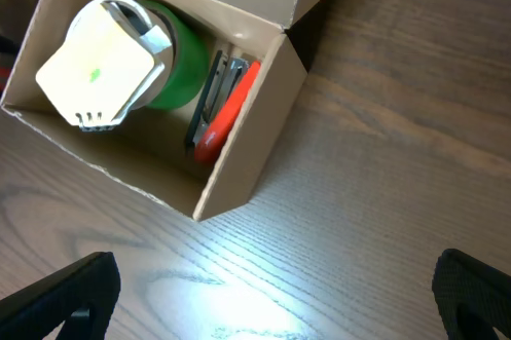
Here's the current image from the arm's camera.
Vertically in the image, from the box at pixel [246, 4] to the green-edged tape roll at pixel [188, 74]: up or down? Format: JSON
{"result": "down"}
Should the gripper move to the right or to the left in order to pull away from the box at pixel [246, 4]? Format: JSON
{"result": "right"}
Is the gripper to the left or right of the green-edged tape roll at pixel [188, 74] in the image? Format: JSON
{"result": "right"}
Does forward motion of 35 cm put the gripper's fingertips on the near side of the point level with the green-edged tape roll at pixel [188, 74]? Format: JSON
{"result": false}
